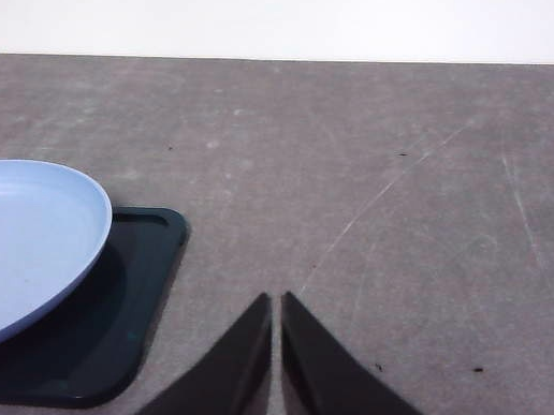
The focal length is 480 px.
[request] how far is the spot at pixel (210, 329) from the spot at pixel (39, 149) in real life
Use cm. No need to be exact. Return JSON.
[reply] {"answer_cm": 29}
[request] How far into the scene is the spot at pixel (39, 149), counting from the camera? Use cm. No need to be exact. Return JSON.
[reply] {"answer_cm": 46}
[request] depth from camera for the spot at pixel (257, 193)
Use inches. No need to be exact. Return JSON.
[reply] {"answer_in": 16}
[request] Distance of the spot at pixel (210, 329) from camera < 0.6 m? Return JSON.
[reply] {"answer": true}
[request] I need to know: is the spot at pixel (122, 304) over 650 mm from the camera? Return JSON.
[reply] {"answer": false}
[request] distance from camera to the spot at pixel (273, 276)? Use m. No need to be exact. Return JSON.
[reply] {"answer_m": 0.32}
